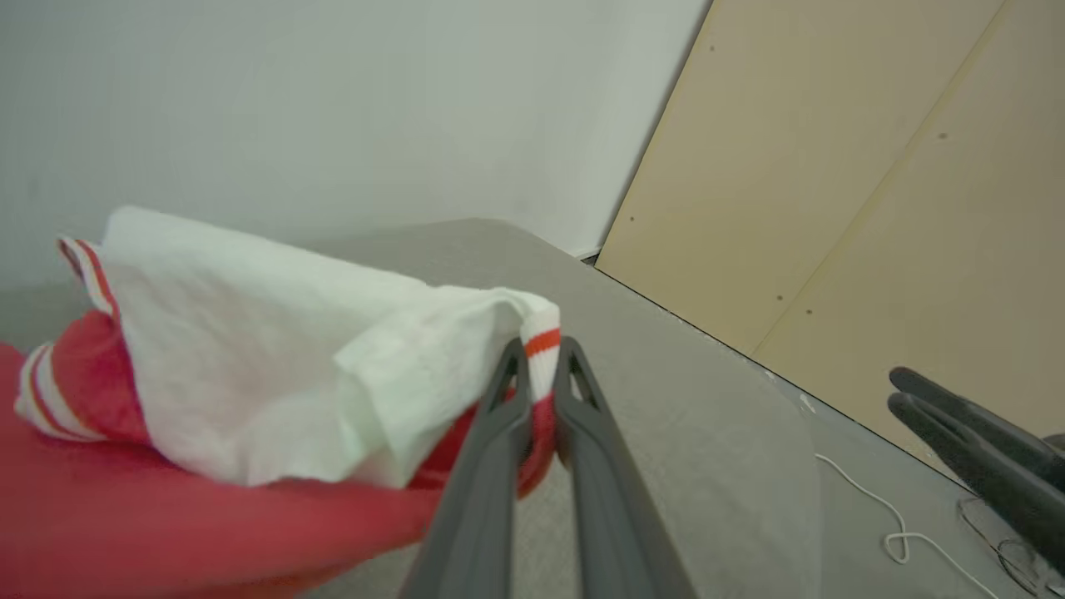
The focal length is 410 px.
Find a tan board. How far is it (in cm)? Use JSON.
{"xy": [815, 77], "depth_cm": 86.6}
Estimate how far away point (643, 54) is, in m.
0.993
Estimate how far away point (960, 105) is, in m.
0.726
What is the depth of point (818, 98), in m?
0.874
